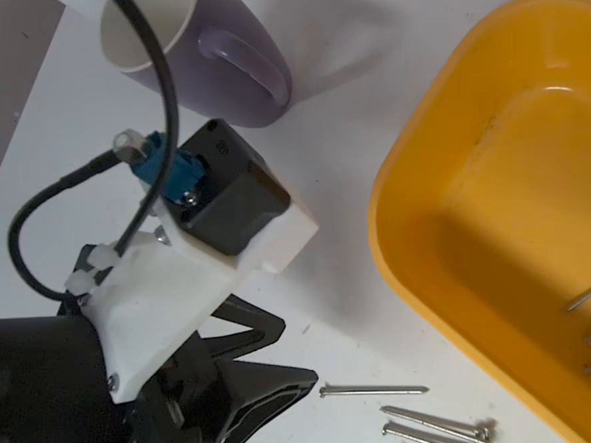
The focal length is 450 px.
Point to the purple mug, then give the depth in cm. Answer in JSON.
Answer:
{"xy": [216, 55], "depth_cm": 29.9}

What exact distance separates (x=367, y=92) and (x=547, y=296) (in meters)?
0.19

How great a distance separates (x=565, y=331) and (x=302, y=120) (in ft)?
0.78

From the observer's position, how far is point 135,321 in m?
0.18

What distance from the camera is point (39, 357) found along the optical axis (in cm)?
17.1

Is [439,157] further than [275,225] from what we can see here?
Yes

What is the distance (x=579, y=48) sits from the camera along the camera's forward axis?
210mm

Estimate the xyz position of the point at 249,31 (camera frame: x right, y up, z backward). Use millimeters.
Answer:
(-24, 112, -318)

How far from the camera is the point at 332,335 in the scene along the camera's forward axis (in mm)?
305

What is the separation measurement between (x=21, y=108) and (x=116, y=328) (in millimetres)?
537

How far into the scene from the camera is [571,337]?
212 millimetres

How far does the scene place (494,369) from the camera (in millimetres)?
179

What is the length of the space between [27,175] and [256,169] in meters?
0.45

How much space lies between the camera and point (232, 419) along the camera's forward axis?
18.9 cm

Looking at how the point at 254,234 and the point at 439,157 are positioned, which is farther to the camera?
the point at 439,157

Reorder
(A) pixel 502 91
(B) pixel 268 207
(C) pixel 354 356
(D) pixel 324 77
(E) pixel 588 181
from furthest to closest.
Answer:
(D) pixel 324 77 > (C) pixel 354 356 > (A) pixel 502 91 > (E) pixel 588 181 > (B) pixel 268 207

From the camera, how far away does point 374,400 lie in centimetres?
27.6

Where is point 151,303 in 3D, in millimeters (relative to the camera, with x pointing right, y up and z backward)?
(-47, -28, -179)
